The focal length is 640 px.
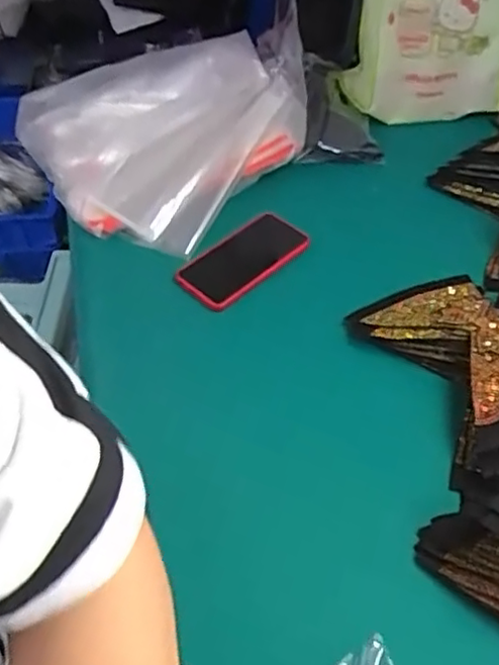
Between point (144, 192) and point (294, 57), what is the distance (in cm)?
33.3

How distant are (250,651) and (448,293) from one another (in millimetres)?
409

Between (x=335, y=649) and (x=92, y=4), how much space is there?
2174 millimetres

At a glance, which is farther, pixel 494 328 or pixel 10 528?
pixel 494 328

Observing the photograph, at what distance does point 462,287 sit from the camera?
712 mm

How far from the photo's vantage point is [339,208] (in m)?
0.88

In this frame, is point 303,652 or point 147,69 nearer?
point 303,652

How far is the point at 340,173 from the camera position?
916 mm

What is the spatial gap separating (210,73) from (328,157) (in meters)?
0.23

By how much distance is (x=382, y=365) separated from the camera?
69.5 centimetres

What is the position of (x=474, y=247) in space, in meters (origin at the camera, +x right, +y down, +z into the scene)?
(0.287, -0.110, 0.824)

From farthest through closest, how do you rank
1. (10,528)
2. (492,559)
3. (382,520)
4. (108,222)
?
(108,222), (382,520), (492,559), (10,528)

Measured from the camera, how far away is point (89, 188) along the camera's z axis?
2.808 ft

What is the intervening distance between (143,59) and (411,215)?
1.552 feet

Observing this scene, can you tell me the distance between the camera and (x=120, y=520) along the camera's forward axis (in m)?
0.28

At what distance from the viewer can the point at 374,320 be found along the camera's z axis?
2.301ft

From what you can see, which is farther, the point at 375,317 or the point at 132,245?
the point at 132,245

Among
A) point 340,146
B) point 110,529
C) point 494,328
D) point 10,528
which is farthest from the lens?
point 340,146

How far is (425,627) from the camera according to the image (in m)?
0.53

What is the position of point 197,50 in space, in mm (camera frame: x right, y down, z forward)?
(-81, -439, 975)

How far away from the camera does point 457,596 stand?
0.54 metres

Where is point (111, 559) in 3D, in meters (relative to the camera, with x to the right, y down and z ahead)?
(-0.058, 0.094, 0.269)

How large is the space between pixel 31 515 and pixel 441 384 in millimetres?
515
